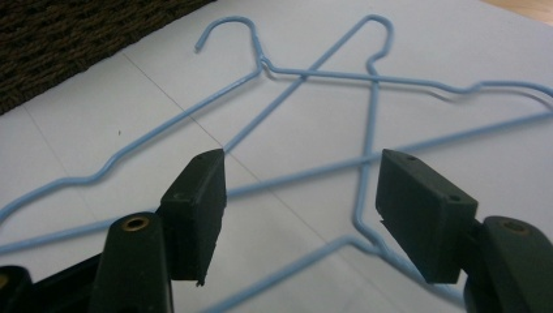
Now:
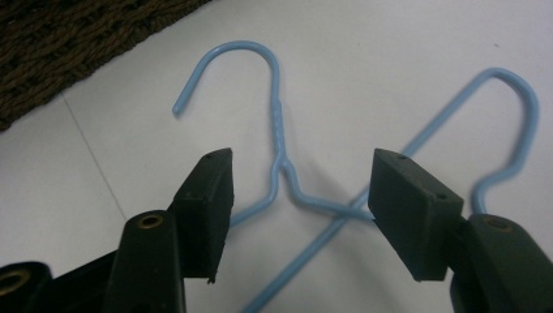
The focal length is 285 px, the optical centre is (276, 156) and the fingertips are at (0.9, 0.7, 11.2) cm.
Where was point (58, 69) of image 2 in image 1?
[123, 31]
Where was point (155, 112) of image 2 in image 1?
[183, 53]
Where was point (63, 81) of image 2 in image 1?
[124, 41]
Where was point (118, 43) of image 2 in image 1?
[157, 21]
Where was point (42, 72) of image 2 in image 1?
[114, 32]
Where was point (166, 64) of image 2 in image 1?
[186, 32]
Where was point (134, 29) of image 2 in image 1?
[166, 14]
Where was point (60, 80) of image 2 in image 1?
[122, 39]
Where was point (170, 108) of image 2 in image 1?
[192, 50]
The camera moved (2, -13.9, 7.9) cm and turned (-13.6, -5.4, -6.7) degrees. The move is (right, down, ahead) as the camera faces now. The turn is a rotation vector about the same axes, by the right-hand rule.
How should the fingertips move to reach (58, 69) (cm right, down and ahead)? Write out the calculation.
Match in image 1: (123, 31)
Lens distortion: small
With the camera's turn undone = (123, 31) rotated by (13.6, 5.4, 6.7) degrees = (157, -71)
Parallax in y = -71 - 69 = -140 px
Pixels from centre = -71 - 156 = -227 px
Depth = (focal length * move down - pixels from centre * move ahead) / parallax = (285 * (-13.9) - (-227) * 7.9) / (-140) = (-3961.5 - (-1793.3)) / (-140) = -2168.2 / (-140) = 15.5 cm
Right of the camera: about -12.0 cm
Down from the camera: about -4.8 cm
Offset = (right, down, depth) - fingertips = (-12.0, -4.8, 15.5) - (0.9, 0.7, 11.2) = (-12.9, -5.5, 4.3) cm
Would closing now pinch that exact spot? no
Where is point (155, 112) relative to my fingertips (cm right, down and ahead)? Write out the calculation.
Match in image 1: (183, 53)
Lens distortion: small
With the camera's turn undone = (183, 53) rotated by (13.6, 5.4, 6.7) degrees = (220, -39)
Parallax in y = -39 - 112 = -151 px
Pixels from centre = -39 - 156 = -195 px
Depth = (focal length * move down - pixels from centre * move ahead) / parallax = (285 * (-13.9) - (-195) * 7.9) / (-151) = (-3961.5 - (-1540.5)) / (-151) = -2421 / (-151) = 16.0 cm
Right of the camera = (x - centre x) * depth / focal length = (155 - 276) * 16.0 / 285 = -6.8 cm
Down from the camera = (y - centre y) * depth / focal length = (112 - 156) * 16.0 / 285 = -2.5 cm
Offset = (right, down, depth) - fingertips = (-6.8, -2.5, 16.0) - (0.9, 0.7, 11.2) = (-7.7, -3.2, 4.8) cm
Would closing now pinch that exact spot? no
